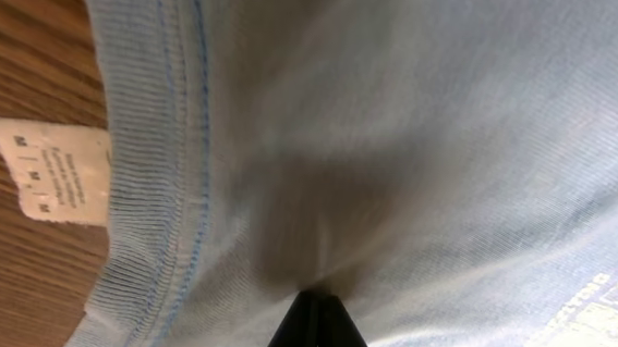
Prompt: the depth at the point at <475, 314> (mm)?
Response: Depth: 98 millimeters.

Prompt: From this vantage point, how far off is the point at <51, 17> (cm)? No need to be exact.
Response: Its depth is about 6 centimeters.

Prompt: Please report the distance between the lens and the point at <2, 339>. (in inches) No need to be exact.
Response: Roughly 5 inches.

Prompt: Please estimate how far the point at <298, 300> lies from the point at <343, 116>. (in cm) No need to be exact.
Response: About 5 centimeters, straight-line.

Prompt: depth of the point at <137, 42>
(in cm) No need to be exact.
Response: Its depth is about 7 centimeters.

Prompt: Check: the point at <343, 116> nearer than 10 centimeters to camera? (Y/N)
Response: Y

